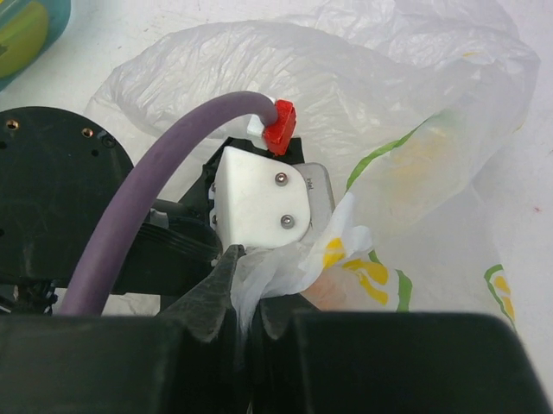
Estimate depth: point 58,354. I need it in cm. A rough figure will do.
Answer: about 3cm
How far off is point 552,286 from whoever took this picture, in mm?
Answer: about 316mm
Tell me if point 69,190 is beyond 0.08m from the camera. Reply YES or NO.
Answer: YES
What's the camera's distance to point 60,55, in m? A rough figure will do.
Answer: about 0.39m
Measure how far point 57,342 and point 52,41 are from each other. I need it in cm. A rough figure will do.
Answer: about 47cm
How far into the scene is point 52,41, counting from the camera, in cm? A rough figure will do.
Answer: about 39cm
